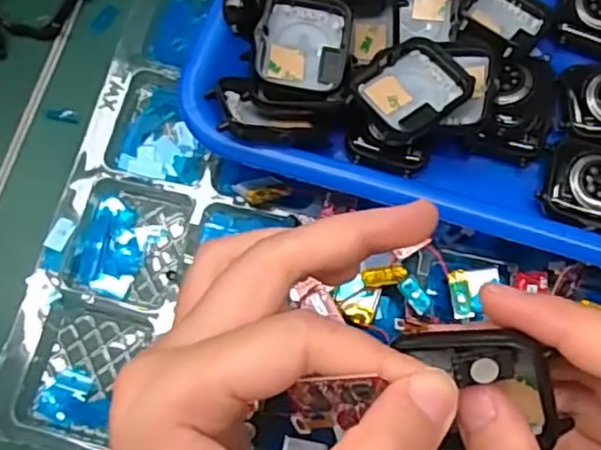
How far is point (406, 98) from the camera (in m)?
0.260
